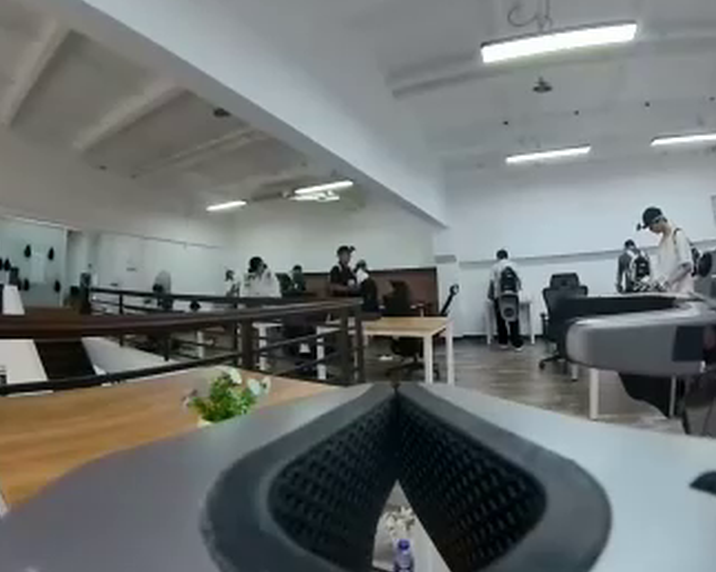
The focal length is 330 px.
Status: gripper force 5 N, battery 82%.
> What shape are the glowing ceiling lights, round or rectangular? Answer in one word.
Rectangular
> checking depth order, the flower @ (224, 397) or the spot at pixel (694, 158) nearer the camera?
the flower @ (224, 397)
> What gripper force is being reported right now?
The reported gripper force is 5 N.
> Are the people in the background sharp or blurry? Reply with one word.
Blurry
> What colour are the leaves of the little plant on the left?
The leaves are green.
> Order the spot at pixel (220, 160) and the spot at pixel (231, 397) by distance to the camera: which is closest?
the spot at pixel (231, 397)
